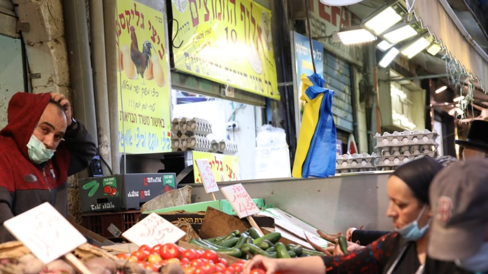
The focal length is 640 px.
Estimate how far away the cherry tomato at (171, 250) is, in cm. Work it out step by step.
Opposite edges: (159, 252), (181, 252)
Physical span: about 11.3 cm
Span in pixels = 181 - 159 = 22 px
Distance = focal length * physical span / span in pixels = 640 * 11.3 / 22 = 328.7 cm
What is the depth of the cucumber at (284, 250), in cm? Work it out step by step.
Opposite edges: (275, 244), (291, 257)
Physical span: about 13.7 cm
Span in pixels = sqrt((291 - 275)^2 + (257 - 244)^2) = 21 px
Distance = focal length * physical span / span in pixels = 640 * 13.7 / 21 = 417.5 cm
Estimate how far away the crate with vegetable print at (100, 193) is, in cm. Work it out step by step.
Opposite edges: (79, 193), (120, 193)
Physical span: about 35.6 cm
Span in pixels = 120 - 79 = 41 px
Distance = focal length * physical span / span in pixels = 640 * 35.6 / 41 = 555.7 cm
